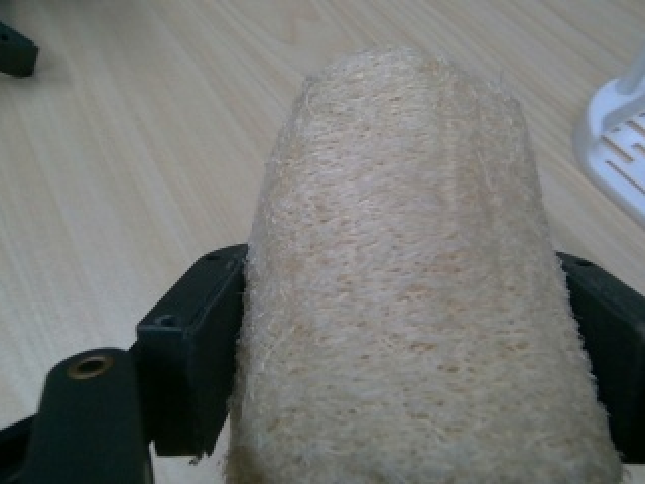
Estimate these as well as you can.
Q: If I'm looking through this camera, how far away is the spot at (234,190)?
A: Around 7.1 inches.
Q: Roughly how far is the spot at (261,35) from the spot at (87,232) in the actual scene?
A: Around 5.2 inches.
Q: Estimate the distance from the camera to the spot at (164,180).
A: Around 7.3 inches.
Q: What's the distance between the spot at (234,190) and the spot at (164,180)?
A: Around 1.2 inches.
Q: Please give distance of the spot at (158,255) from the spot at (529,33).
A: Around 8.3 inches.
